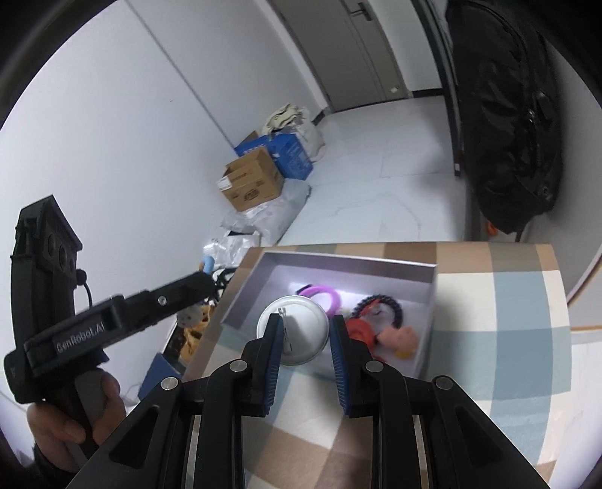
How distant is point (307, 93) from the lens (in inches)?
73.76

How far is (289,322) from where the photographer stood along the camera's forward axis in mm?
124

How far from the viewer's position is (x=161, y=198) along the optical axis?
868 millimetres

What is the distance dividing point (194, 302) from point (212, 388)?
7.8cm

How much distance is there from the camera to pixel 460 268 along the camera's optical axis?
0.664ft

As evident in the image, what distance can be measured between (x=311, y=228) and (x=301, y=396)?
890mm

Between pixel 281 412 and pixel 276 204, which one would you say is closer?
pixel 281 412

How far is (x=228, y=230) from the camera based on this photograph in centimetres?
118.2

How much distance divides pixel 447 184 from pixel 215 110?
1275 millimetres

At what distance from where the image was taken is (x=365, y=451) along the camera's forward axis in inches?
5.49

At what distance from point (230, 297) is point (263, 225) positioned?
0.73m

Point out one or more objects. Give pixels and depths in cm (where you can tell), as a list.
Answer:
- coiled tie [380,305]
- purple bangle [326,293]
- white round disc [301,331]: 12.1 cm
- box [339,260]: 20.8 cm

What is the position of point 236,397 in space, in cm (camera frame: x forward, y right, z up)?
(6.3, -2.3, -4.4)

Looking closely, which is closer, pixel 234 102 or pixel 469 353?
pixel 469 353

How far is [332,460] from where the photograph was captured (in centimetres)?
14.4

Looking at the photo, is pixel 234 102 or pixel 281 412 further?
pixel 234 102

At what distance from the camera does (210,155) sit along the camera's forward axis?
3.495ft

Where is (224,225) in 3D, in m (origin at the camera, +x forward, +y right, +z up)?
(1.167, -0.438, 0.188)
